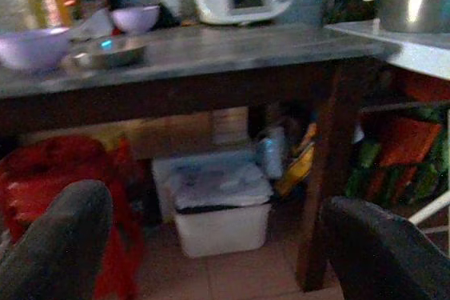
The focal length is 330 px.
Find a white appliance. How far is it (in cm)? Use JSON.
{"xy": [220, 6], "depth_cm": 89.4}
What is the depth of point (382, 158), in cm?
115.9
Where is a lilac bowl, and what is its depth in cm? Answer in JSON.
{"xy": [136, 20], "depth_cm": 94.9}
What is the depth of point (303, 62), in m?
0.604
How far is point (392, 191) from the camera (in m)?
1.235
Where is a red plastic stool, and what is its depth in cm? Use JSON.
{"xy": [33, 174], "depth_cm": 84.3}
